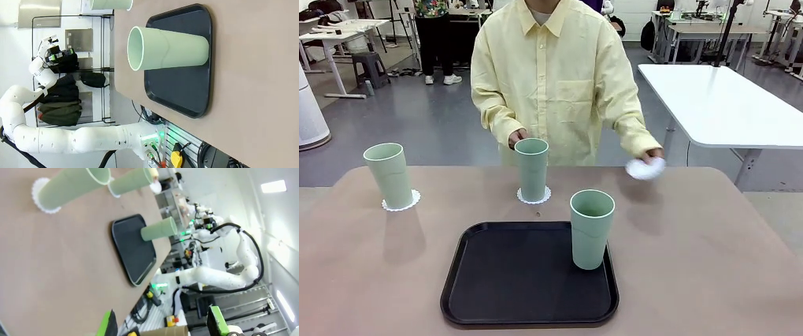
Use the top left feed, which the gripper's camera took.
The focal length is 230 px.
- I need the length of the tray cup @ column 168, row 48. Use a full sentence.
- The object referred to as the tray cup @ column 168, row 48 is roughly 17.2 cm long.
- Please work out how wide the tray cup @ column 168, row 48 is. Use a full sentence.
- The span of the tray cup @ column 168, row 48 from edge to edge is 7.5 cm.
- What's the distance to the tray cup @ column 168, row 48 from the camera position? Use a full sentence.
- From where the picture was taken, the tray cup @ column 168, row 48 is about 42.5 cm away.
